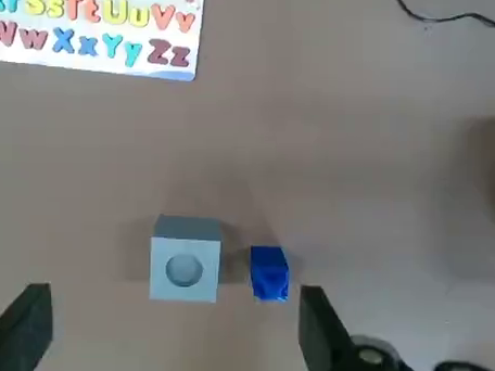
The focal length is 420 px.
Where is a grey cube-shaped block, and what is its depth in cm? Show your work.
Position in the image: (185, 244)
Endpoints: (182, 299), (188, 217)
Size in pixels = sqrt((188 - 182)^2 + (299 - 217)^2) = 82 px
True size: about 11.4 cm
Depth = focal length * true size / size in pixels = 420 * 11.4 / 82 = 58.4 cm
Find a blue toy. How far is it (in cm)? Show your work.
Position in the image: (269, 274)
Endpoints: (251, 273), (288, 273)
Size in pixels = 288 - 251 = 37 px
True size: about 5.0 cm
Depth = focal length * true size / size in pixels = 420 * 5.0 / 37 = 56.8 cm
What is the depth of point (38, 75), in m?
0.582
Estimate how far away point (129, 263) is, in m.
0.642
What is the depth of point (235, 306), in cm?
65.7
